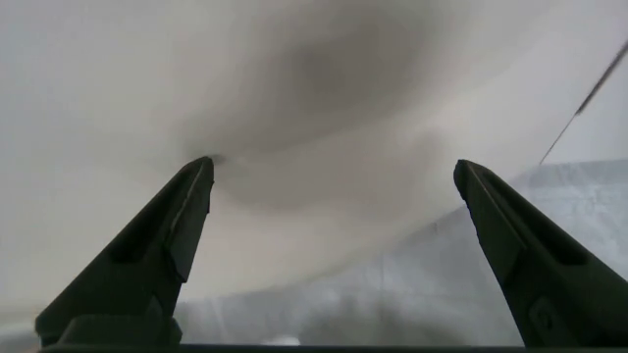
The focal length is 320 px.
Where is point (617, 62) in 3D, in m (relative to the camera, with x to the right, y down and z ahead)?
(0.227, -0.083, 0.236)

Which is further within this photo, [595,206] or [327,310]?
[327,310]

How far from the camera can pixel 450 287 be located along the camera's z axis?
61.6 centimetres

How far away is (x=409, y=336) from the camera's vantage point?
0.632m

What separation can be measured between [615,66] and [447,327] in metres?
0.522

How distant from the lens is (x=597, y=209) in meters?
0.539

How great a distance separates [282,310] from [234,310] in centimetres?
15.0

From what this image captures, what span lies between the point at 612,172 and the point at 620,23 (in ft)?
1.581

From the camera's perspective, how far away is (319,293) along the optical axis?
2.418 ft

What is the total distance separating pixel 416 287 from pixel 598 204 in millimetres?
345

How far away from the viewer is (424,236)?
0.657 meters

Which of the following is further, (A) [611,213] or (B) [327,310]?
(B) [327,310]

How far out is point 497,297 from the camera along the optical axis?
0.579 m

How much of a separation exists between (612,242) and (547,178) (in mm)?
137

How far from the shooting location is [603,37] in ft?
0.683

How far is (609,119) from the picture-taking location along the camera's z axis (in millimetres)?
330

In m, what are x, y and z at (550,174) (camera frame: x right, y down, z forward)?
(0.438, 0.000, 0.582)

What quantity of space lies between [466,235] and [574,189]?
0.646 feet

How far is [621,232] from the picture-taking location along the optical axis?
520 millimetres

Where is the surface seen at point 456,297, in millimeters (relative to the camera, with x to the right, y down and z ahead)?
(277, 236, 608)
